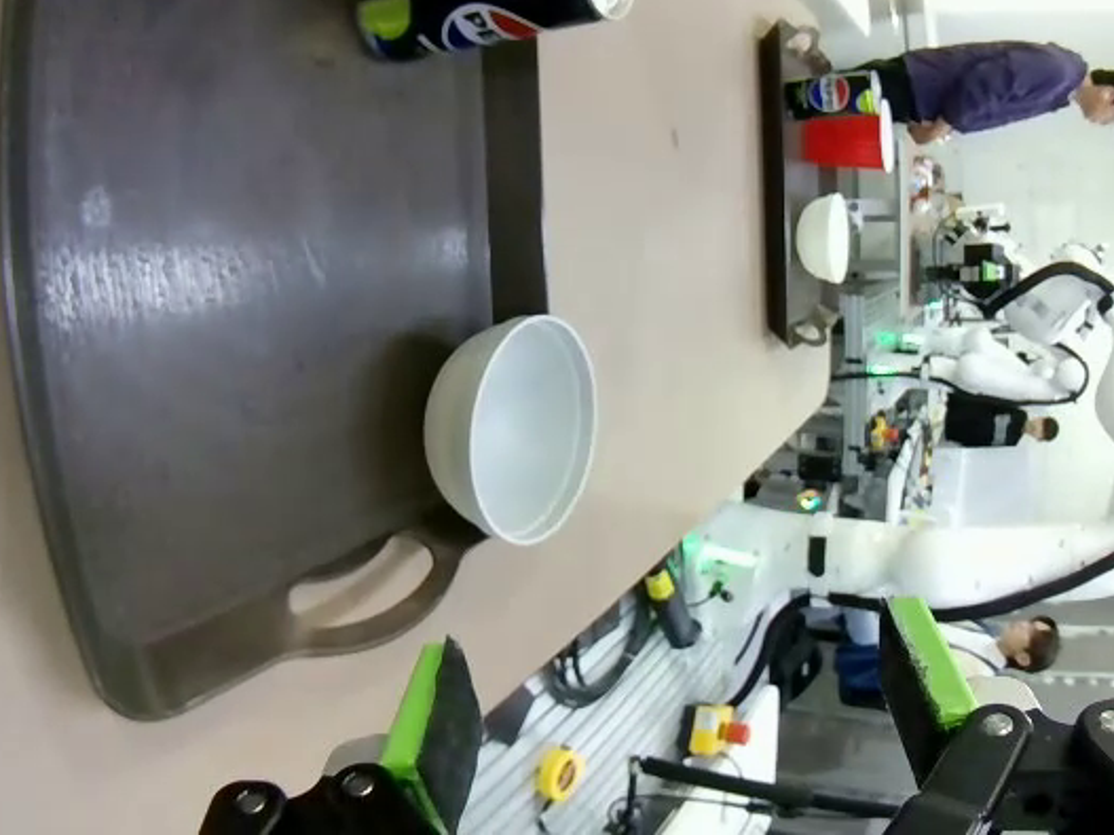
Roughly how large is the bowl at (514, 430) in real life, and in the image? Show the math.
Physical size ≈ 11.0 cm
Edges: (510, 320), (510, 542)
Size in pixels = 542 − 320 = 222 px
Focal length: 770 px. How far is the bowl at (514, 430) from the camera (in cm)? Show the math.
Depth = focal length × physical size ÷ size in pixels = 770 × 11.0 ÷ 222 = 38.2 cm
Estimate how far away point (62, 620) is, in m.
0.193
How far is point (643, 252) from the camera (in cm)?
55.9
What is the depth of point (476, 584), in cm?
40.6
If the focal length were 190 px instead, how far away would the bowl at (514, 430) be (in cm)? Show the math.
Depth = focal length × physical size ÷ size in pixels = 190 × 11.0 ÷ 222 = 9.4 cm
